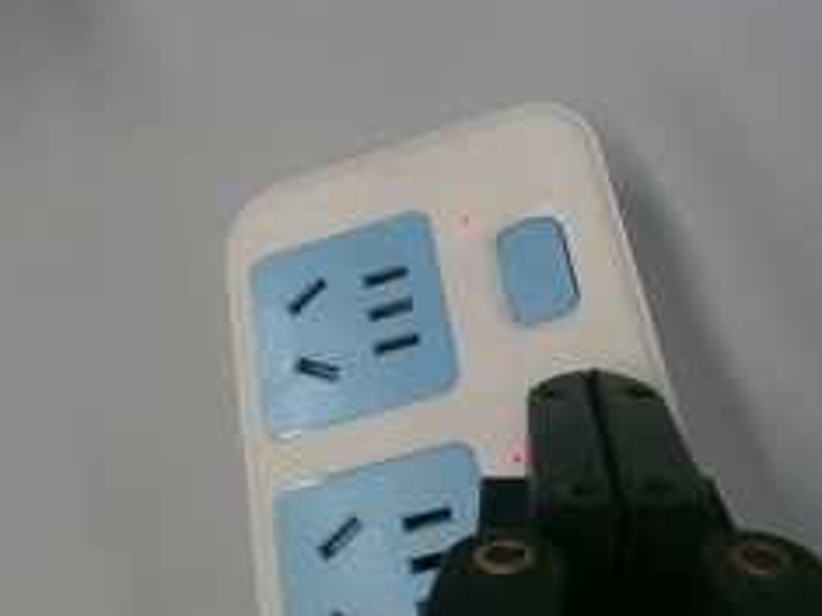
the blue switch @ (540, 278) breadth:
1.0 cm
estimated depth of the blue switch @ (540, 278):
12.3 cm
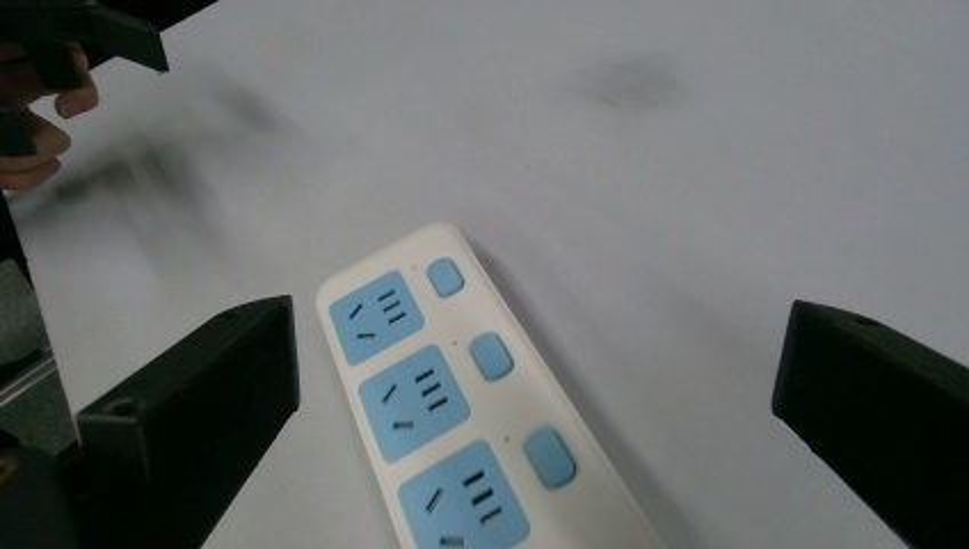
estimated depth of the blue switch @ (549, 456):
16.0 cm
